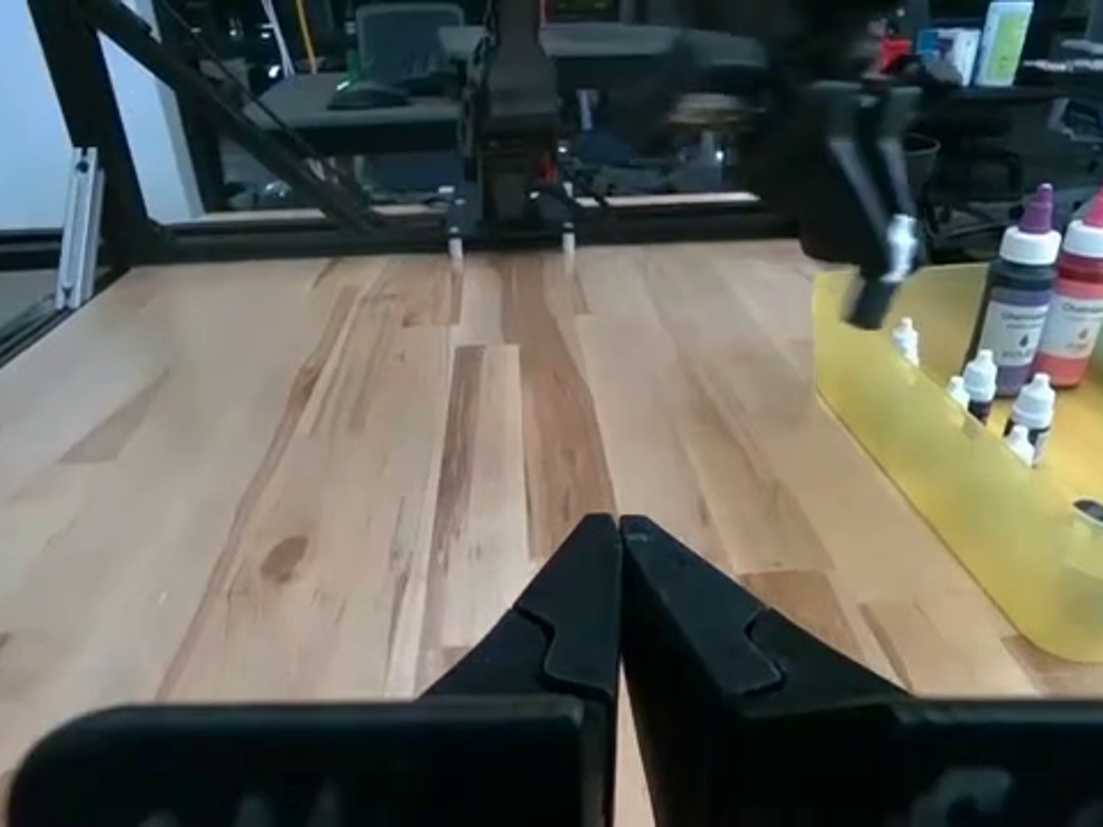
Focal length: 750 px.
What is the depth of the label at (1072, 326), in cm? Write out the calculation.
Actual size ≈ 3.4 cm
Edge pixels: (1063, 357), (1081, 300)
Apparent size = sqrt((1081 - 1063)^2 + (357 - 300)^2) = 60 px
Distance from the camera = focal length * actual size / apparent size = 750 * 3.4 / 60 = 42.5 cm
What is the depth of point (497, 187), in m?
0.72
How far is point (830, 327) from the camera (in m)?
0.43
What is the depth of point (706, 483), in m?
0.38
